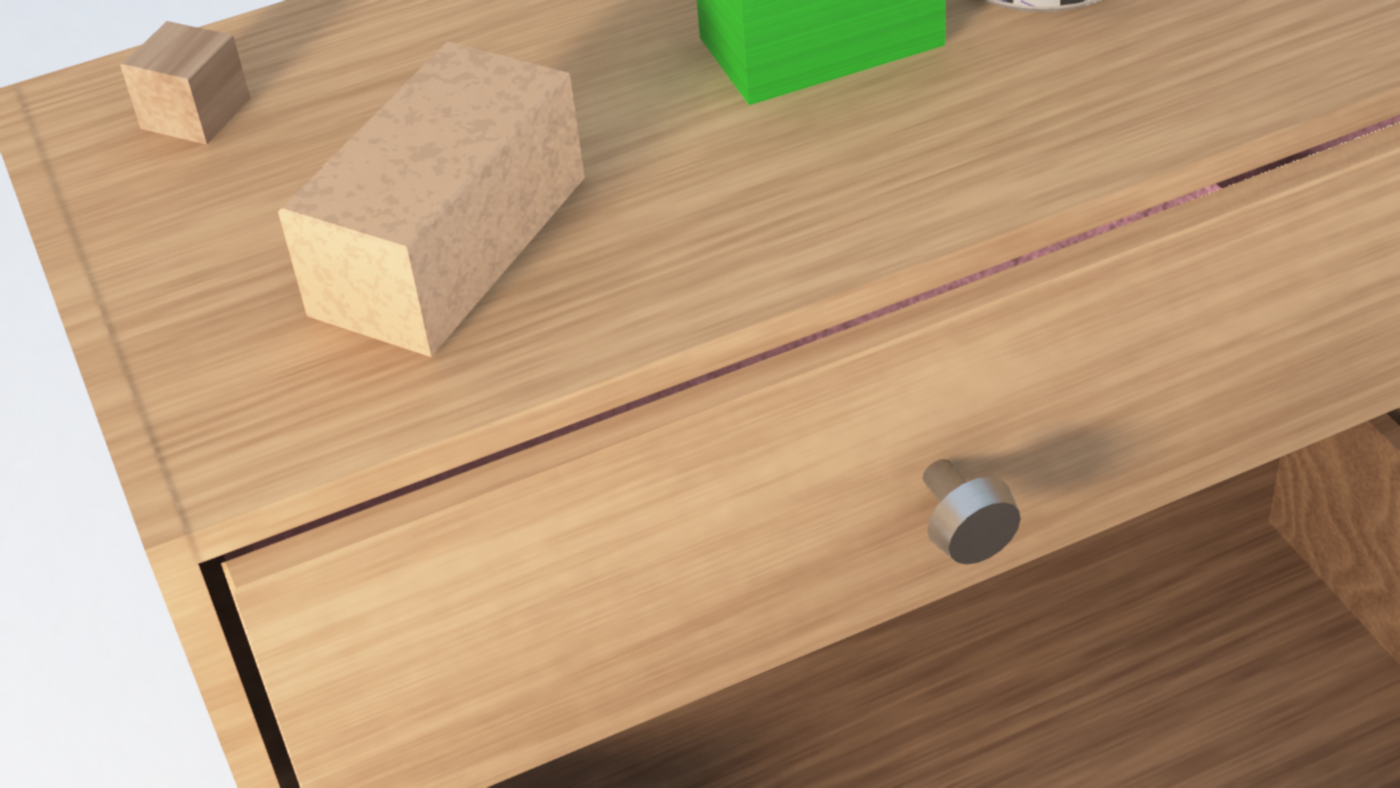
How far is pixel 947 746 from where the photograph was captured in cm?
78.9

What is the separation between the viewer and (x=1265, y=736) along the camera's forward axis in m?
0.78

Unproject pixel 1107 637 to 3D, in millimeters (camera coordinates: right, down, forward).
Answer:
(159, 95, 820)

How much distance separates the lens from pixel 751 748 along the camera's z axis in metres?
0.80

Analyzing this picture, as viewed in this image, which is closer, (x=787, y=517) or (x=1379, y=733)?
(x=787, y=517)

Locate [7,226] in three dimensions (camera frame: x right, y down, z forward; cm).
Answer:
(-42.7, -10.3, 129.5)

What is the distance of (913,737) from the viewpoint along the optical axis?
31.22 inches

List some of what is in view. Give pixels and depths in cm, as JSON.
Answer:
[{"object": "cube", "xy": [186, 82], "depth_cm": 63.0}]

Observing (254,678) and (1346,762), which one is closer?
(254,678)

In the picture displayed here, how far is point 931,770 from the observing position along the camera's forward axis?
0.78 m

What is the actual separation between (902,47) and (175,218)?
0.23 meters

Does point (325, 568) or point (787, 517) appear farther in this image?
point (787, 517)

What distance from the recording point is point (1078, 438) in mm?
646

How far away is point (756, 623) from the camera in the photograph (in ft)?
2.08

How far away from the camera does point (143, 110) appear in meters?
0.65

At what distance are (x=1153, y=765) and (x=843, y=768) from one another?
0.11 m

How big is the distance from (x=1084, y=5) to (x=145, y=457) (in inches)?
12.66

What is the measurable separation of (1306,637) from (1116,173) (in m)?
0.28
